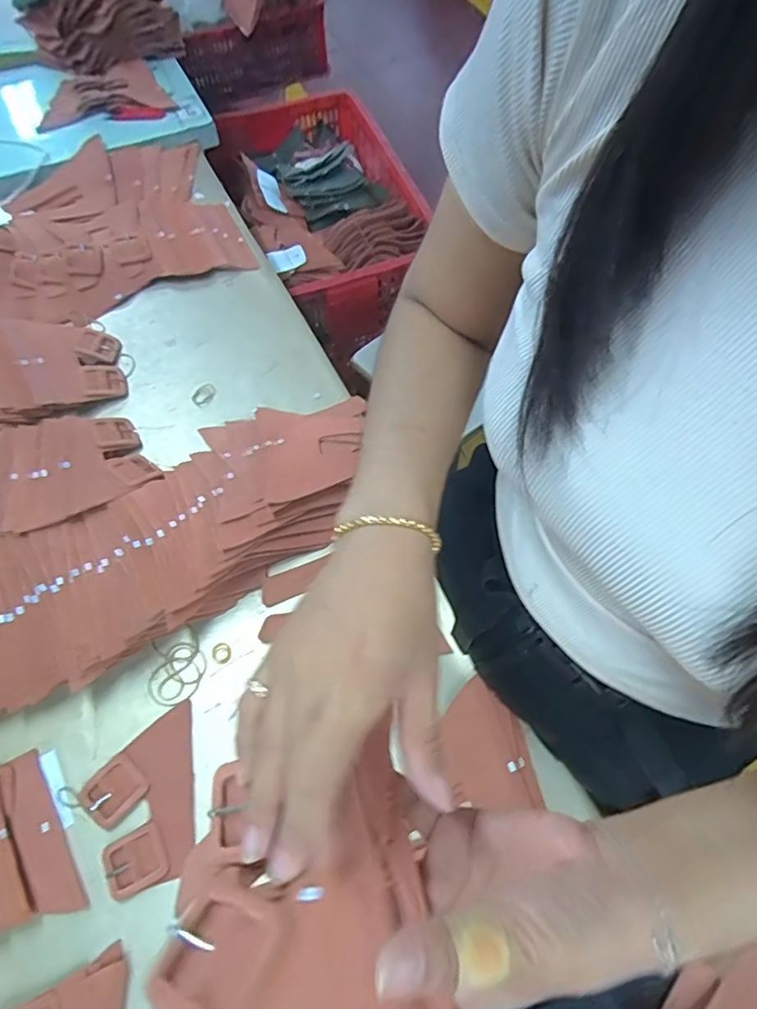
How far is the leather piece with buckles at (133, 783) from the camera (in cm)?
52.1
